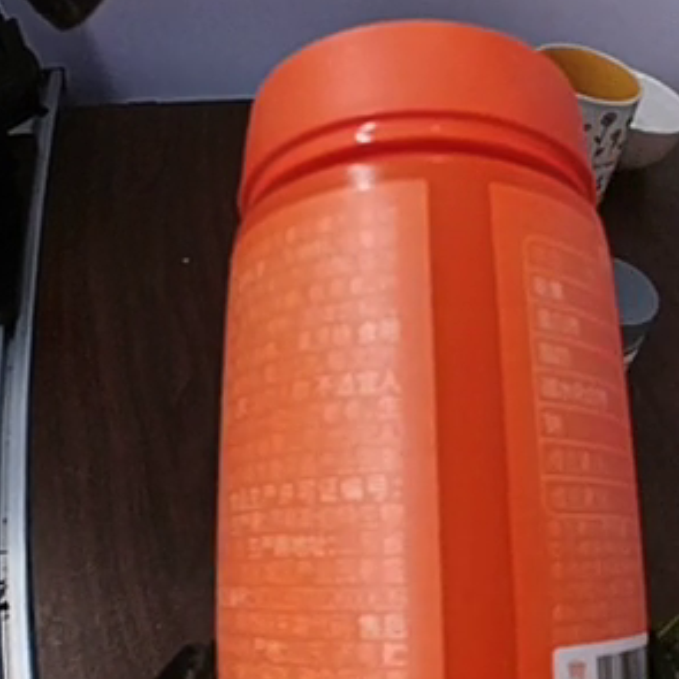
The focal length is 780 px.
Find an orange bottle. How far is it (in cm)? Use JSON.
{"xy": [436, 592], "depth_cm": 6.6}
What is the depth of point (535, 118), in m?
0.09
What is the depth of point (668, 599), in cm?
38.4
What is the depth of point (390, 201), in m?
0.08
